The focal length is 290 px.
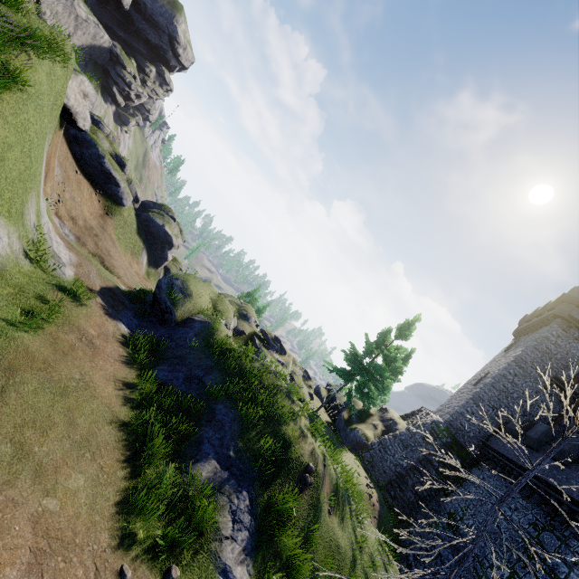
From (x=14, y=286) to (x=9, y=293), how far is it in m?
0.39

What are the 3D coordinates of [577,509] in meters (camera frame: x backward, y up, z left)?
(-13.00, -9.89, -12.94)

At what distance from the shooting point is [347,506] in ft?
41.4

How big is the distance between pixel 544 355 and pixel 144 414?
30.9 metres

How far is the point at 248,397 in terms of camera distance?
463 inches

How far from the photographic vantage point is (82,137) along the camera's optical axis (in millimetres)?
22859

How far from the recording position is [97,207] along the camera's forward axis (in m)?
24.0

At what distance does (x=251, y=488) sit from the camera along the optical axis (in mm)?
8602

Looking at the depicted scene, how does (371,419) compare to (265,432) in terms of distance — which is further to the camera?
(371,419)

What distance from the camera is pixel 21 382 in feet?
22.9

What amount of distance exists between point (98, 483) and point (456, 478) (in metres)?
27.4

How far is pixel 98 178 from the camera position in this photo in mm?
24359

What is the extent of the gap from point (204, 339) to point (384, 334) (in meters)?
16.2

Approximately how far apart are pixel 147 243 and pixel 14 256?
70.2 ft

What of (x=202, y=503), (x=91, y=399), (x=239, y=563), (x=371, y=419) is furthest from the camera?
(x=371, y=419)

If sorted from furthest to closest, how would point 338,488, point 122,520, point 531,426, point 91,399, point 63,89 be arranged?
1. point 531,426
2. point 63,89
3. point 338,488
4. point 91,399
5. point 122,520

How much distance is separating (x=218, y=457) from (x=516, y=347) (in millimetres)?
31736

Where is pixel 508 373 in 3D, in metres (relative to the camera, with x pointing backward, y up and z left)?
(-25.28, -7.31, -19.16)

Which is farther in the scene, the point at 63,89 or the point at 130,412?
the point at 63,89

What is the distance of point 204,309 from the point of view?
719 inches

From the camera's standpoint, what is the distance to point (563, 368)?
24234 mm

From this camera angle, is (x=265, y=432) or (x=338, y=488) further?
(x=338, y=488)

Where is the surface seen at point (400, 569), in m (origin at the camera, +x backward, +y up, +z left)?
(-14.53, -14.05, -5.56)
